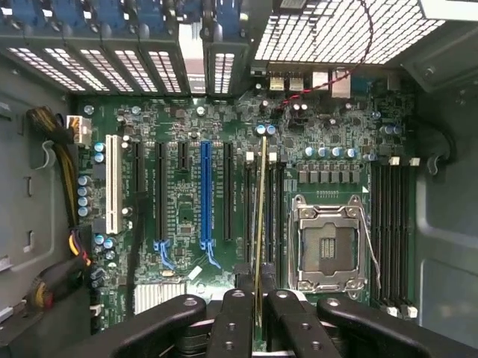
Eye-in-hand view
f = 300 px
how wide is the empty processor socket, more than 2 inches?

Yep

